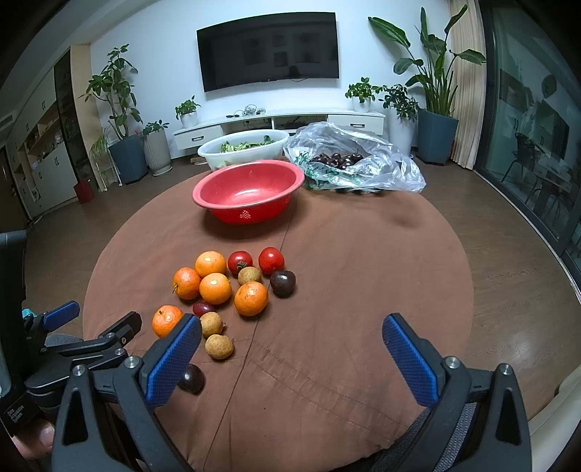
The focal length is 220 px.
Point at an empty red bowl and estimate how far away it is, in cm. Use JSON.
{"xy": [251, 189], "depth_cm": 44.8}
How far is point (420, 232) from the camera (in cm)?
32.0
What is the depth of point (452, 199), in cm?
135.0
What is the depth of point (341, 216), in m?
0.365
